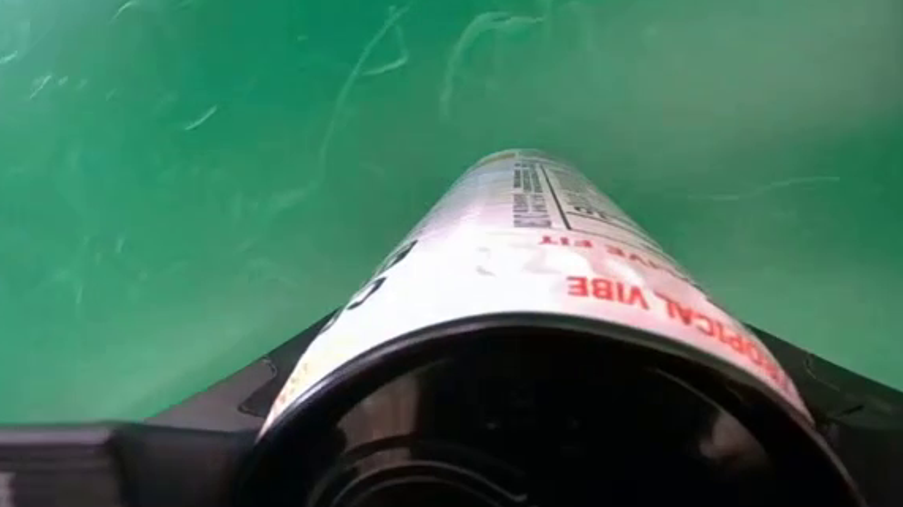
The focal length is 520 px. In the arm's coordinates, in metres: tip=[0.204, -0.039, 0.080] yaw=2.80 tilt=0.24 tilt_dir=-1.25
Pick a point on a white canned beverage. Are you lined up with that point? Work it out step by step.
White canned beverage: pixel (533, 267)
Where the gripper would land: (533, 322)
Offset right in the picture ≈ 0.002 m
Offset up in the picture ≈ 0.020 m
Picture right, in the arm's axes = (cos(yaw), sin(yaw)) = (cos(2.80), sin(2.80)) = (-0.942, 0.335)
Picture up, in the arm's axes = (-sin(yaw), cos(yaw)) = (-0.335, -0.942)
Move = offset right × picture right + offset up × picture up = 0.002 × (-0.942, 0.335) + 0.020 × (-0.335, -0.942) = (-0.009, -0.018) m
New position = tip + move = (0.204, -0.039) + (-0.009, -0.018) = (0.195, -0.057) m
Length of the move = √((-0.009)² + (-0.018)²) = 0.02012 m
Lined up (within 0.02 m)? 0.02012 ≥ 0.02, so no
